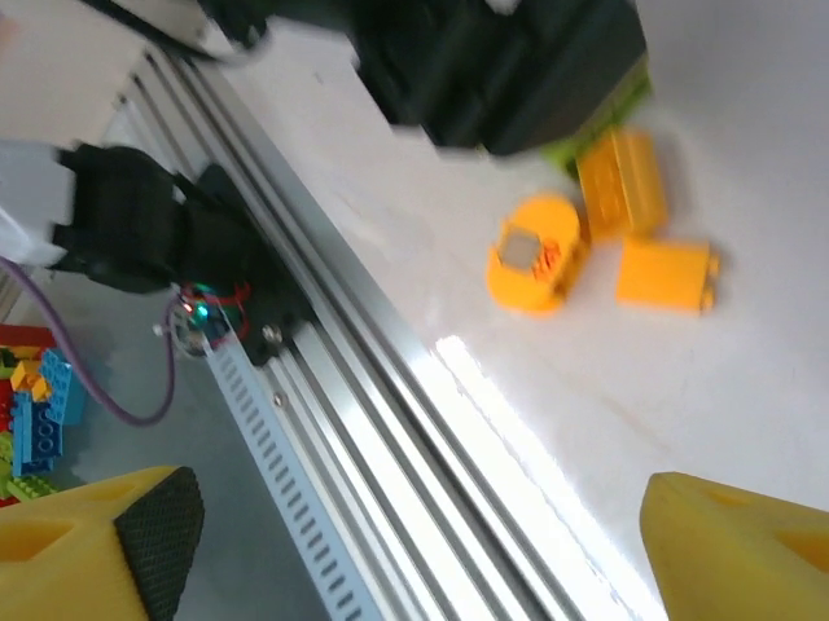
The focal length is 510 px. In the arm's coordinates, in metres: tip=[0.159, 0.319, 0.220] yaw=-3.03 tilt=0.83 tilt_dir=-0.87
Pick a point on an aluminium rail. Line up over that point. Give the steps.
Aluminium rail: at (389, 427)
Where the gripper would land: (616, 441)
Offset right in the picture ~ -0.144 m
Offset up in the picture ~ 0.004 m
Picture right, in the arm's axes = (cos(yaw), sin(yaw)) = (cos(-3.03), sin(-3.03)) = (-0.994, -0.111)
Picture up, in the arm's axes = (-sin(yaw), cos(yaw)) = (0.111, -0.994)
Move = offset right * picture right + offset up * picture up = -0.144 * (-0.994, -0.111) + 0.004 * (0.111, -0.994) = (0.144, 0.012) m
Target = tip + move = (0.159, 0.319) + (0.144, 0.012) = (0.303, 0.331) m
Length of the move = sqrt(0.144**2 + 0.012**2) = 0.144 m
Lined up to begin with (within 0.02 m)? 0.144 >= 0.02, so no
